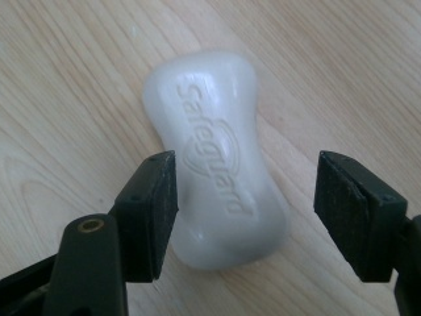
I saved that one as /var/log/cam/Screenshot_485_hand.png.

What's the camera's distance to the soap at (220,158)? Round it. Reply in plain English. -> Seen from the camera, the soap at (220,158) lies at a depth of 0.11 metres.
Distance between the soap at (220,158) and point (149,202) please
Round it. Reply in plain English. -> Between the soap at (220,158) and point (149,202), the distance is 0.05 metres.
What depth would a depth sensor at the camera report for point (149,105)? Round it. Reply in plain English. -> Looking through the camera, point (149,105) is about 0.12 metres away.
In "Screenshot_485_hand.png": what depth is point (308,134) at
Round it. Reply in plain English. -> The range from the camera to point (308,134) is 0.14 metres.
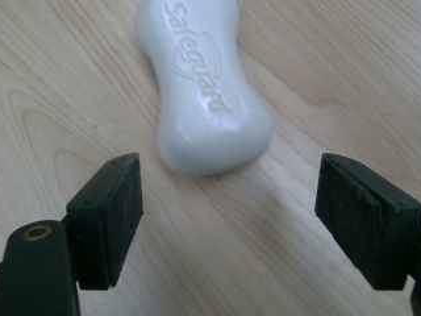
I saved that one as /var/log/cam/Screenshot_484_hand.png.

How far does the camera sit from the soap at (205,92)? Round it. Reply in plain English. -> The camera sees the soap at (205,92) at a depth of 0.12 metres.
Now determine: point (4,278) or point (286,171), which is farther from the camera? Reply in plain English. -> Of point (4,278) and point (286,171), the camera is farther from point (286,171).
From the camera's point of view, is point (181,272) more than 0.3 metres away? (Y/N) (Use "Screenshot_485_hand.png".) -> N
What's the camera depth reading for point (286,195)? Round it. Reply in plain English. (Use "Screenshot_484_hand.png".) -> From where the picture was taken, point (286,195) is about 0.14 metres away.
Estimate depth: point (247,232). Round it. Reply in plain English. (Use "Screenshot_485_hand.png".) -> The distance from the camera to point (247,232) is 0.11 metres.
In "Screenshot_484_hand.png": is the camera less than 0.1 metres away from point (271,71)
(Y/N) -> N
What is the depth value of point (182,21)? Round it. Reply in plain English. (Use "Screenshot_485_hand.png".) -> Point (182,21) has a depth from the camera of 0.15 metres.
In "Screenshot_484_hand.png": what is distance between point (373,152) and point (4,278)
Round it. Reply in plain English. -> Point (4,278) lies at a distance from point (373,152) of about 0.15 metres.
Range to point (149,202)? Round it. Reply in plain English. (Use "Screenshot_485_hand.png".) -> Along the camera's viewing axis, point (149,202) is 0.07 metres out.
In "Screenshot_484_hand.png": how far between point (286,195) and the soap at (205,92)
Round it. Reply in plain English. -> The distance separating point (286,195) and the soap at (205,92) is roughly 0.06 metres.
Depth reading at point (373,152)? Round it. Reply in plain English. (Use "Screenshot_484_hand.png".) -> By my estimate, point (373,152) is 0.14 metres from the camera.
